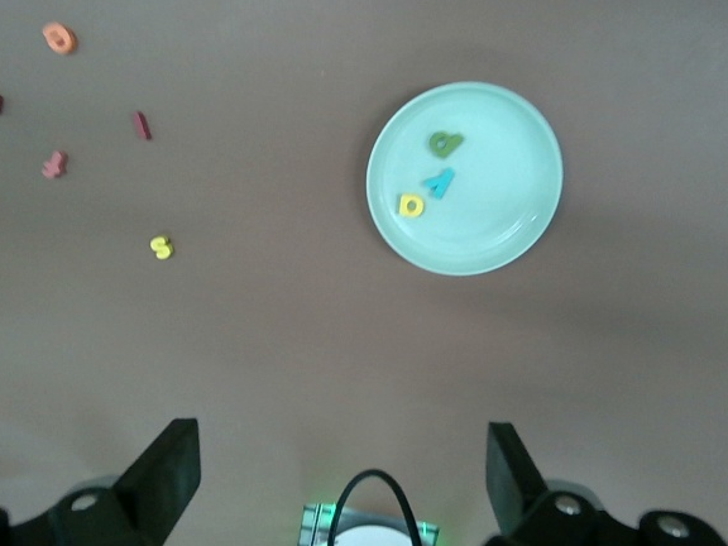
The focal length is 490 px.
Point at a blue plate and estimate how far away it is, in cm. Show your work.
Location: (465, 164)
Opposite edges: (367, 178), (561, 178)
Span in the image = 561 - 367 = 194 px
Physical span ≈ 19.8 cm
Depth = focal length * physical span / span in the image = 490 * 19.8 / 194 = 50.0 cm
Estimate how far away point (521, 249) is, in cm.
52.4
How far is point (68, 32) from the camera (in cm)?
49.0
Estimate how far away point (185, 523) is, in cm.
72.8
